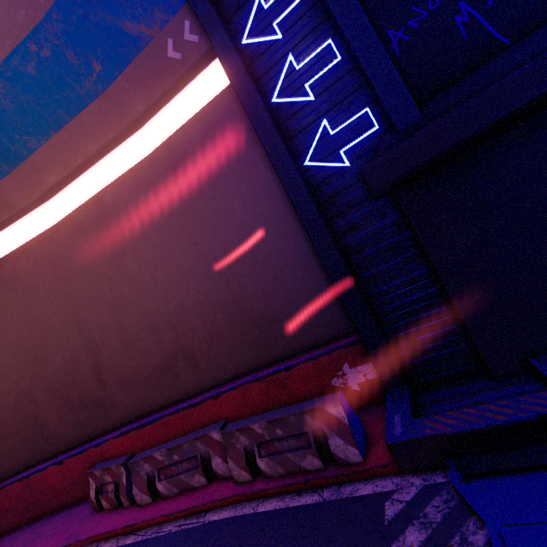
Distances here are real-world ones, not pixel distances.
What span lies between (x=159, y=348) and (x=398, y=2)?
8.92 m

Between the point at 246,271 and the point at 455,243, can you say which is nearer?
the point at 455,243

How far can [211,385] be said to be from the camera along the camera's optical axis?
7.18m

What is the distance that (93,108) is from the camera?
700cm

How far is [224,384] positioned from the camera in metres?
7.05

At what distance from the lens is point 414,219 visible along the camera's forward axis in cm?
442

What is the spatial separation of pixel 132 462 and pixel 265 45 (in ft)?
29.9

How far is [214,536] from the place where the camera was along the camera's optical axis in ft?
13.7

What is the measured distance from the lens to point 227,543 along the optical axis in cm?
393

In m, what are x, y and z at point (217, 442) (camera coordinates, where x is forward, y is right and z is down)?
(5.45, -1.11, 3.36)

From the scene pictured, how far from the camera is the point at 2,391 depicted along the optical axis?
8.66 metres

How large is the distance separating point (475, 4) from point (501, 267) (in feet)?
13.2

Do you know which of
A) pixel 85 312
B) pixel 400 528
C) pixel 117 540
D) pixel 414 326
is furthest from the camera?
pixel 85 312

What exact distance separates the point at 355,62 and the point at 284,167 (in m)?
2.13

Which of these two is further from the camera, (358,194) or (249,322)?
(249,322)

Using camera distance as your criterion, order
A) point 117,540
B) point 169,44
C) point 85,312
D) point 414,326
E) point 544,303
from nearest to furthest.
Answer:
1. point 544,303
2. point 414,326
3. point 117,540
4. point 169,44
5. point 85,312

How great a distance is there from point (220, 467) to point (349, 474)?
265 cm

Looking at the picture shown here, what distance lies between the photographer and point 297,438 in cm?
450

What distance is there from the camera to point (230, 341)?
698 centimetres

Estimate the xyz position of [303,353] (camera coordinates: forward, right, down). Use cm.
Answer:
(626, 69, 183)

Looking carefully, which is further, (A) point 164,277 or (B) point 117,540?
(A) point 164,277

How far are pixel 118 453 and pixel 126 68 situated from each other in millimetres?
9760

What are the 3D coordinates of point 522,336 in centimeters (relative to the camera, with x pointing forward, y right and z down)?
(405, 369, 93)
